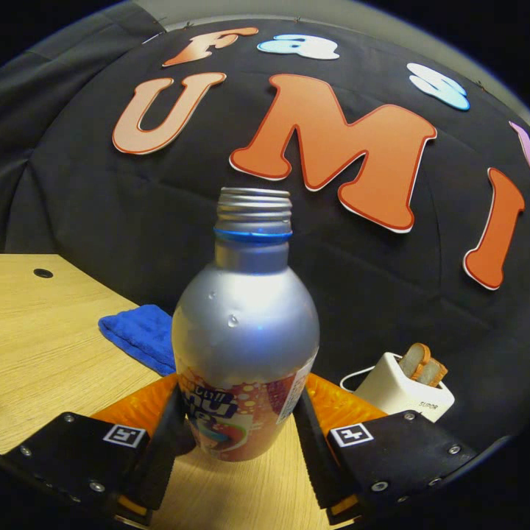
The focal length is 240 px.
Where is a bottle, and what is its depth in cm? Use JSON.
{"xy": [246, 324], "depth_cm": 7.4}
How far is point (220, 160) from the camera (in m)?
0.432
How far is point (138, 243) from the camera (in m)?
0.518
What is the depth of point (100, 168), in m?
0.472
